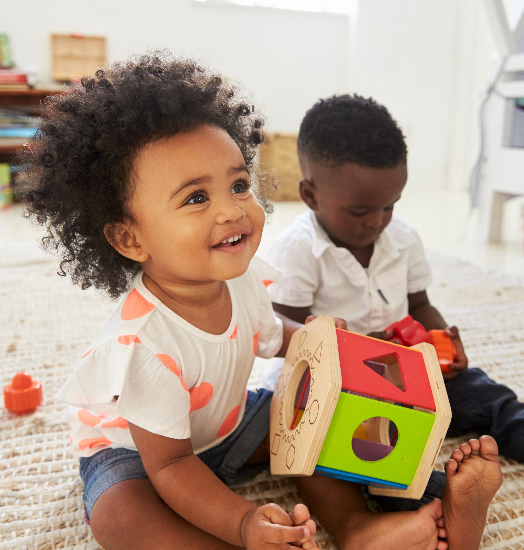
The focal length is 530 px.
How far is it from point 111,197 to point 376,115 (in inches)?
20.0

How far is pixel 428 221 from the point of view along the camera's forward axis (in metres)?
2.41

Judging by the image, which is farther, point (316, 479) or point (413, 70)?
point (413, 70)

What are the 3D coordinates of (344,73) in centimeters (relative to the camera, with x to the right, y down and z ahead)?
(54, -131, 346)

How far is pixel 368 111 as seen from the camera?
2.87ft

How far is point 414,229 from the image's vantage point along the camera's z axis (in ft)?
3.09

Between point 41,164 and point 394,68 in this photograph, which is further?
point 394,68

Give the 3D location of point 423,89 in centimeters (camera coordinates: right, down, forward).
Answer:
(107, -123, 350)

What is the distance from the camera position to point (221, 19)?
3.12 meters

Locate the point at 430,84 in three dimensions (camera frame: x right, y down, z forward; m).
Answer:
(1.12, -1.26, 3.50)

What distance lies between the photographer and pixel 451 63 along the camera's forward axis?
11.4ft

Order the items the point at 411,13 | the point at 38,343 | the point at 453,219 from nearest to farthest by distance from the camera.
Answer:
1. the point at 38,343
2. the point at 453,219
3. the point at 411,13

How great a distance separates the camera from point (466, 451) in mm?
527

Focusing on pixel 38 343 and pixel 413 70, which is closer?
pixel 38 343

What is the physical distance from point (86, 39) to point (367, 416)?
2965 mm

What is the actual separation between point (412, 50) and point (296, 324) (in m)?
3.20

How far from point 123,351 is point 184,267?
0.34 feet

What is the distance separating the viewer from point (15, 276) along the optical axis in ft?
4.95

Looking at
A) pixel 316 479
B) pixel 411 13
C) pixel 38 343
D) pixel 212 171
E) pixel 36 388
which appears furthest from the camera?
pixel 411 13

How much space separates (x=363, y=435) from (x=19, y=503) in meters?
0.44

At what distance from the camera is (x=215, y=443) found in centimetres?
66

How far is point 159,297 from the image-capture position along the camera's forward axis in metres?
0.59

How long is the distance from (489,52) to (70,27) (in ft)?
7.91
